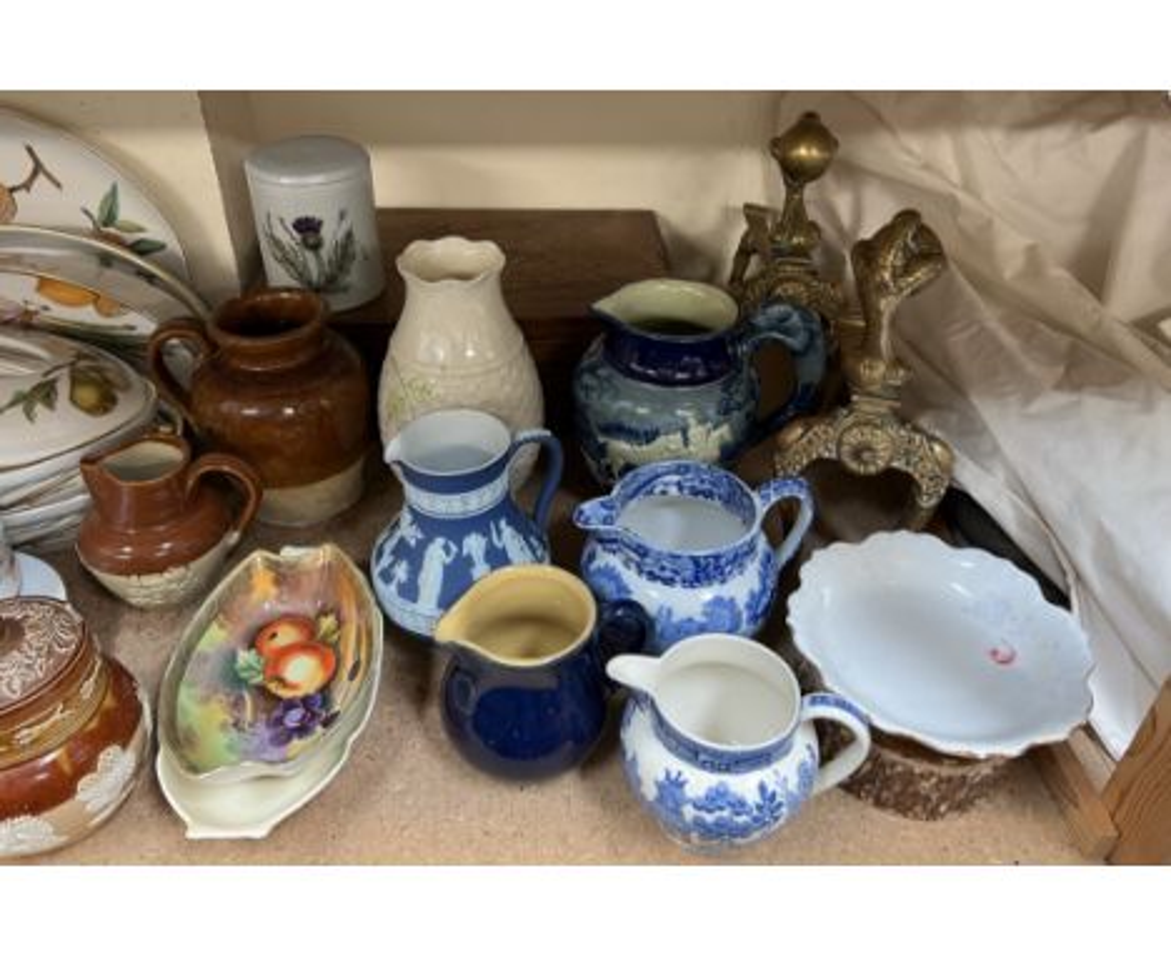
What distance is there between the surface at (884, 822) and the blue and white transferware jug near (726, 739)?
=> 4.6 inches
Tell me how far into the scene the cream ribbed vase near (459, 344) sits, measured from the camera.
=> 43.5 inches
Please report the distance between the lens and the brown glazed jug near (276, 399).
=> 43.9 inches
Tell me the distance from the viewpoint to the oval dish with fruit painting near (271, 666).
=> 42.2 inches
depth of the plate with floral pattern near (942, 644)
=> 41.7 inches
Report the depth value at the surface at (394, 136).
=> 53.3 inches
